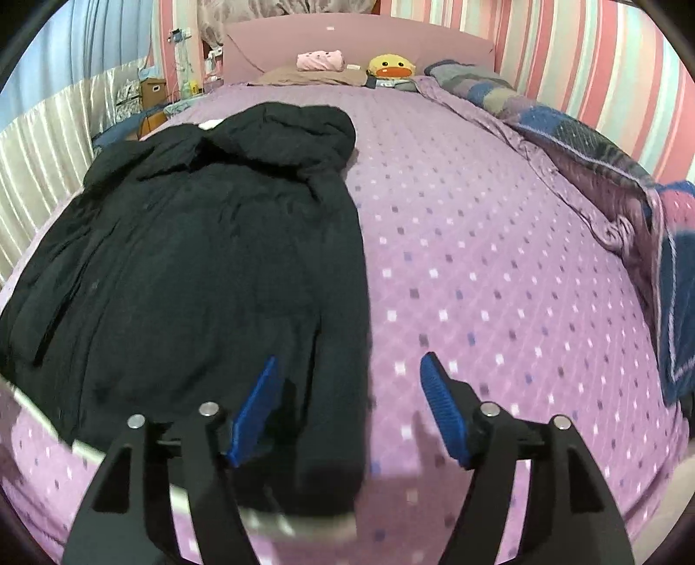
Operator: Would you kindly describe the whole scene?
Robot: A wide-angle view looks along a bed with a patterned pink-purple sheet, where a black garment is spread out on the left and a patterned blanket is bunched along the right. At the far end are a pink headboard, a folded pink item and a yellow cartoon-faced item, with striped curtains or walls around. Two dark gripper fingers with blue pads reach in from the bottom.
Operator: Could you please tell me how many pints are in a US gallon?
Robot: There are eight US pints in one US gallon.
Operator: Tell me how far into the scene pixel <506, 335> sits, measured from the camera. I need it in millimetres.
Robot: 278
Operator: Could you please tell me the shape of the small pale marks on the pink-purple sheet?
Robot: Small squares or diamonds
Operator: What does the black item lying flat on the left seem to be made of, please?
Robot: Fabric
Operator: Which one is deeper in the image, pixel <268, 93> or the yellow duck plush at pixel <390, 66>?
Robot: yellow duck plush at pixel <390, 66>
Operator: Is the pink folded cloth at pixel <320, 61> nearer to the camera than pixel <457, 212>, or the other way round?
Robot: pixel <457, 212>
